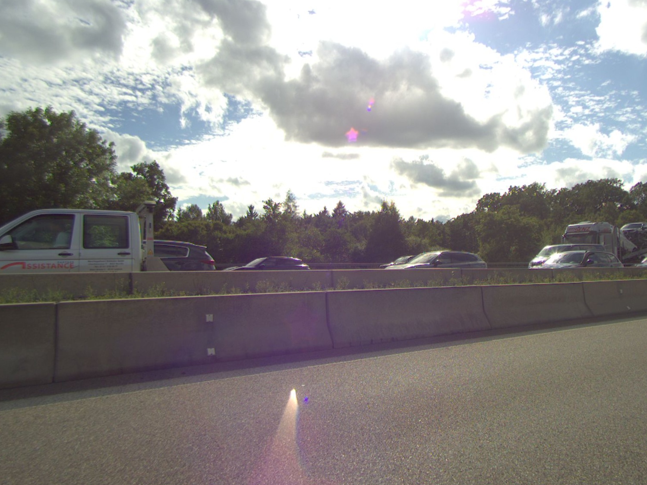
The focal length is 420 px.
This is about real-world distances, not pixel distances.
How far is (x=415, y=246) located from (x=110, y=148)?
3003cm

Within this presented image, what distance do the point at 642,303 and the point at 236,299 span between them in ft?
36.4

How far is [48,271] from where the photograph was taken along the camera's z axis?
248 inches

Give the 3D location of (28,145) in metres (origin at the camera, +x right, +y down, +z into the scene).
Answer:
(-18.89, -5.95, 27.81)

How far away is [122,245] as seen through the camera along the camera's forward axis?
9.10 meters

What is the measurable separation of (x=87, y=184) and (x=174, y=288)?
2650 centimetres

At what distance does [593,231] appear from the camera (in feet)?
94.9

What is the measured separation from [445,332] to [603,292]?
5756 millimetres

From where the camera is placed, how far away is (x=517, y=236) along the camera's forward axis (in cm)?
5254

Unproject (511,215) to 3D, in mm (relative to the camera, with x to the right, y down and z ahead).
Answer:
(24579, -3336, 54832)

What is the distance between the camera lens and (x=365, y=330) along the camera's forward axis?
669 cm

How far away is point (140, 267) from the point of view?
7.63m

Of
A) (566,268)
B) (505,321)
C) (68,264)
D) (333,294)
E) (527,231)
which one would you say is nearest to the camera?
(333,294)

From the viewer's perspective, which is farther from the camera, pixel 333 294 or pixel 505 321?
pixel 505 321

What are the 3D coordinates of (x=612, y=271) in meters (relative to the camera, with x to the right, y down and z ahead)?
(8.97, 0.87, 12.95)

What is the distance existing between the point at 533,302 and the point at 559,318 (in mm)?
619

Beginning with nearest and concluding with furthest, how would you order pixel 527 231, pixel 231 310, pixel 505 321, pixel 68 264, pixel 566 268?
1. pixel 231 310
2. pixel 68 264
3. pixel 505 321
4. pixel 566 268
5. pixel 527 231

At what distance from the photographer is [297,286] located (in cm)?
740

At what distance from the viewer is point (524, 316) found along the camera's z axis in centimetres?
865

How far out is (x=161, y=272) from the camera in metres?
6.61

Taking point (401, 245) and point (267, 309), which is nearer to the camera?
point (267, 309)

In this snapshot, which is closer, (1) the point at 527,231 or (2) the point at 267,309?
(2) the point at 267,309

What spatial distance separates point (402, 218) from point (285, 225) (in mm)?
15179
